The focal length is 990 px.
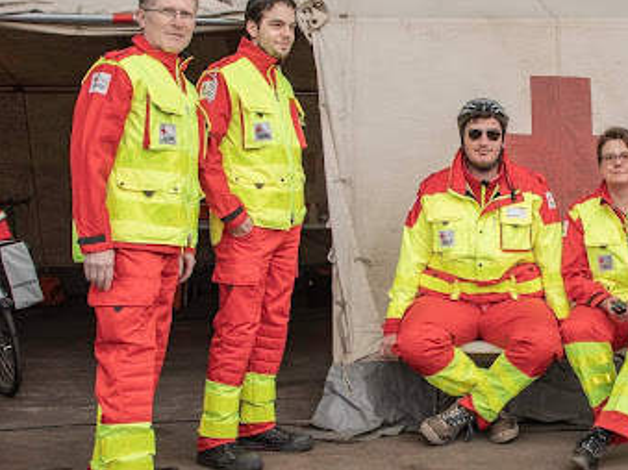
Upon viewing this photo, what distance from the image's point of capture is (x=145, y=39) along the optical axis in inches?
116

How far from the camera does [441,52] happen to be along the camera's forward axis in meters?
4.31

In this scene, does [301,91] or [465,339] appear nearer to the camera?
[465,339]

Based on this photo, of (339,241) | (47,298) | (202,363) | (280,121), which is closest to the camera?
(280,121)

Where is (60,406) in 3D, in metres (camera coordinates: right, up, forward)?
(-1.12, -0.76, 4.40)

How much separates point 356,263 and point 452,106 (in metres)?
0.82

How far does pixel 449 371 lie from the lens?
3.64 m

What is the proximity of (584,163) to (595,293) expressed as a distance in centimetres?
86

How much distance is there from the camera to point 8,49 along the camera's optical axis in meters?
6.83

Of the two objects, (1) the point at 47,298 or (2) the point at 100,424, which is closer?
(2) the point at 100,424

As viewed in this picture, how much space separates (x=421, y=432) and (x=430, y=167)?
1.16m

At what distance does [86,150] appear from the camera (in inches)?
109

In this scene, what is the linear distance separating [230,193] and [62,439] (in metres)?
1.24

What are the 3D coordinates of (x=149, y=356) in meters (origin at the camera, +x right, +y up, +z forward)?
(-0.48, -0.35, 2.87)

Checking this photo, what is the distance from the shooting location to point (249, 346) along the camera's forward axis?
342cm

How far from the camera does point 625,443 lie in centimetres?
352

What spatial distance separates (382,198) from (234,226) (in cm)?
106

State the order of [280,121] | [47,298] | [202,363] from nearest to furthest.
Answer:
1. [280,121]
2. [202,363]
3. [47,298]

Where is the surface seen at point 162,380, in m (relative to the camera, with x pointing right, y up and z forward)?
(-0.76, -0.73, 4.98)

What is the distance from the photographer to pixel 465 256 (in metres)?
3.72

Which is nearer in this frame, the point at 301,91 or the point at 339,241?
the point at 339,241

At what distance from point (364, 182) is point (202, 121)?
1.13 m

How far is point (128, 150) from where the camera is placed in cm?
286
